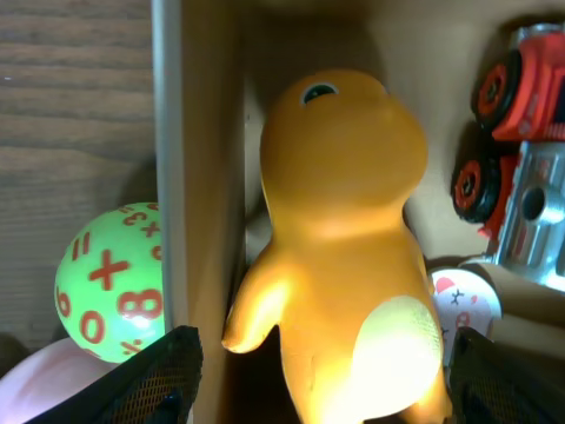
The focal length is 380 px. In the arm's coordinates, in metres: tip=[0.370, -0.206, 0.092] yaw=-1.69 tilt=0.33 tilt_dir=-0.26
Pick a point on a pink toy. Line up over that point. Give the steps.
Pink toy: at (46, 383)
Going straight down, the gripper lands at: (311, 305)
Offset right in the image ~ -0.112 m
Offset up in the image ~ -0.049 m
Image right, in the arm's axes = (cos(yaw), sin(yaw)) = (cos(-1.69), sin(-1.69)) = (-0.119, -0.993)
Image up, in the arm's axes = (-sin(yaw), cos(yaw)) = (0.993, -0.119)
Move = offset right * image right + offset up * image up = -0.112 * (-0.119, -0.993) + (-0.049) * (0.993, -0.119) = (-0.035, 0.117) m
Target = tip + move = (0.370, -0.206) + (-0.035, 0.117) = (0.335, -0.089) m
Length of the move = sqrt((-0.035)**2 + 0.117**2) = 0.122 m
Lined up to begin with (within 0.02 m)? 0.122 >= 0.02, so no
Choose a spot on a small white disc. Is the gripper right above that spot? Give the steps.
Small white disc: at (465, 299)
Going straight down, the gripper lands at: (311, 305)
Offset right in the image ~ 0.082 m
Offset up in the image ~ -0.024 m
Image right, in the arm's axes = (cos(yaw), sin(yaw)) = (cos(-1.69), sin(-1.69)) = (-0.119, -0.993)
Image up, in the arm's axes = (-sin(yaw), cos(yaw)) = (0.993, -0.119)
Move = offset right * image right + offset up * image up = 0.082 * (-0.119, -0.993) + (-0.024) * (0.993, -0.119) = (-0.034, -0.079) m
Target = tip + move = (0.370, -0.206) + (-0.034, -0.079) = (0.336, -0.285) m
Length of the move = sqrt((-0.034)**2 + (-0.079)**2) = 0.086 m
Lined up (within 0.02 m)? 0.086 >= 0.02, so no
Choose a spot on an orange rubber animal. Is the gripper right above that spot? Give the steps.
Orange rubber animal: at (345, 224)
Going straight down, the gripper lands at: (311, 305)
Offset right in the image ~ 0.011 m
Offset up in the image ~ 0.025 m
Image right, in the arm's axes = (cos(yaw), sin(yaw)) = (cos(-1.69), sin(-1.69)) = (-0.119, -0.993)
Image up, in the arm's axes = (-sin(yaw), cos(yaw)) = (0.993, -0.119)
Move = offset right * image right + offset up * image up = 0.011 * (-0.119, -0.993) + 0.025 * (0.993, -0.119) = (0.024, -0.014) m
Target = tip + move = (0.370, -0.206) + (0.024, -0.014) = (0.394, -0.220) m
Length of the move = sqrt(0.024**2 + (-0.014)**2) = 0.028 m
Lined up (within 0.02 m)? 0.028 >= 0.02, so no
